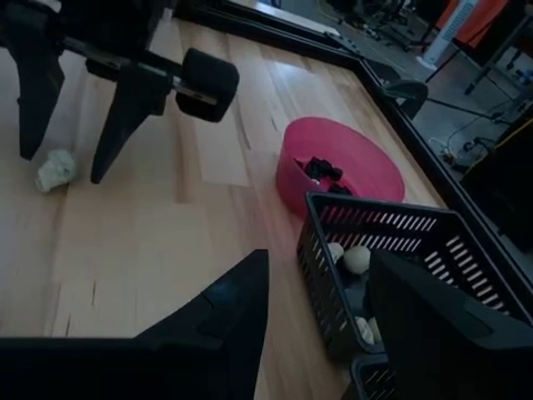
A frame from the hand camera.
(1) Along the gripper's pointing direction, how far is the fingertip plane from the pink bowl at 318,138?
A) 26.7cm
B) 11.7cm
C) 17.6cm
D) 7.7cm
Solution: A
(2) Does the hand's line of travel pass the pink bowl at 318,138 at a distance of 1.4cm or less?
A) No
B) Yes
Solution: A
